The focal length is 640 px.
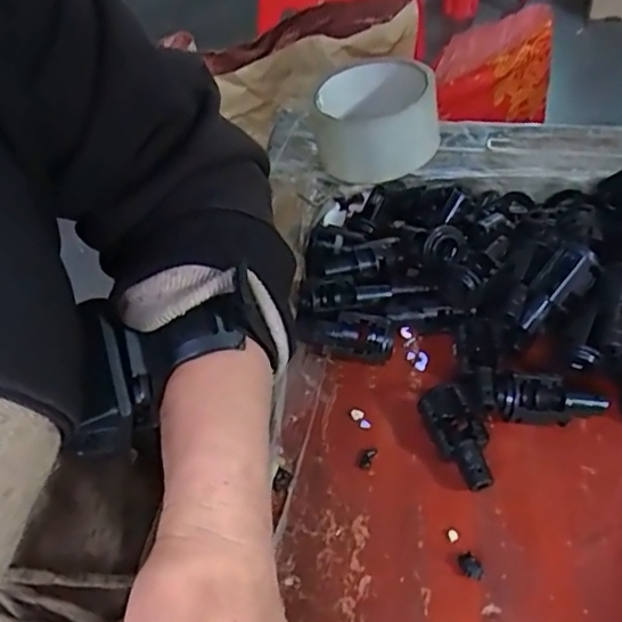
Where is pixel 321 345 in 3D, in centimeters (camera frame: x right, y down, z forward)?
(0.6, 2.0, 37.1)

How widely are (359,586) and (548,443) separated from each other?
12.4cm

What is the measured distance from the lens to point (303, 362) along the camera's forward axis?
14.43 inches

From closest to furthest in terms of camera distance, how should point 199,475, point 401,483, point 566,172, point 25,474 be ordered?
point 25,474 → point 199,475 → point 401,483 → point 566,172

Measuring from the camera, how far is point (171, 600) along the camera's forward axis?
185 mm

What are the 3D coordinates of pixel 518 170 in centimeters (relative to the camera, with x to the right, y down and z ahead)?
(14.6, -9.9, 44.9)

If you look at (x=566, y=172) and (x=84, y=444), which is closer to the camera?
(x=84, y=444)

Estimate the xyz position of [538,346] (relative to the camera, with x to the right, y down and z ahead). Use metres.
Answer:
(0.129, 0.020, 0.364)

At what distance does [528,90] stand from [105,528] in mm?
736

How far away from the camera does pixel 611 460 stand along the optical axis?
0.326 meters

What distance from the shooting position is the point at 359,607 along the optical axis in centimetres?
27.9

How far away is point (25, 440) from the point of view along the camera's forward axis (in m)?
0.185

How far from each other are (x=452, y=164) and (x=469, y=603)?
0.291 m

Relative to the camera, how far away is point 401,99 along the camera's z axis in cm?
42.3

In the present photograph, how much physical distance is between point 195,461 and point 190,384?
34 millimetres

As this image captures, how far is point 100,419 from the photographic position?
0.802ft

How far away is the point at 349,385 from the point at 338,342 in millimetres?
26

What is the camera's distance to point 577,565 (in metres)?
0.292

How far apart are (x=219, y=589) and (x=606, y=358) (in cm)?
24.0

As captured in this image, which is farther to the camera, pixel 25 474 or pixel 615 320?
pixel 615 320

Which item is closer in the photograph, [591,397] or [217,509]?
[217,509]

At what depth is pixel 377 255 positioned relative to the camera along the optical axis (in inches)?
15.77

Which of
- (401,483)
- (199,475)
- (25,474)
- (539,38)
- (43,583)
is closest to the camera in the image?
(25,474)
